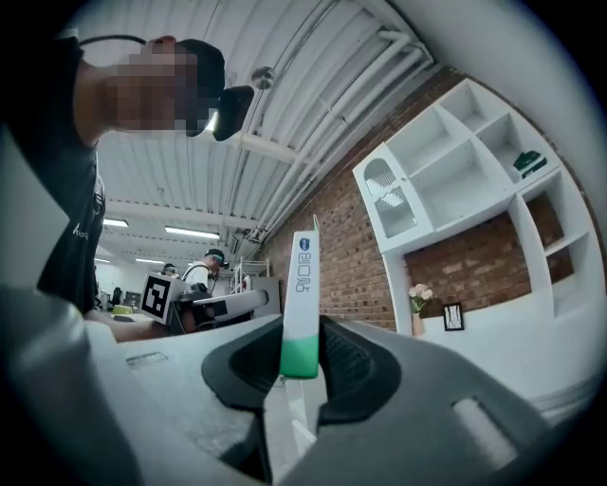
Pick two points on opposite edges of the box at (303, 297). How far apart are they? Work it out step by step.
Real size ≈ 2.4 cm
Opposite edges: (286, 297), (319, 298)
Apparent size = √((319 - 286)² + (298 - 297)²) = 33 px
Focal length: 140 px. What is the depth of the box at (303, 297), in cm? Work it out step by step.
Depth = focal length · real size / apparent size = 140 · 2.4 / 33 = 10.2 cm
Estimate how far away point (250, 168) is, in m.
1.982
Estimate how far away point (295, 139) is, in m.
1.647
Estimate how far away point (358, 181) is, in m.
0.935
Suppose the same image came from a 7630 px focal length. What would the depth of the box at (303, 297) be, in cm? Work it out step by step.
Depth = focal length · real size / apparent size = 7630 · 2.4 / 33 = 554.9 cm
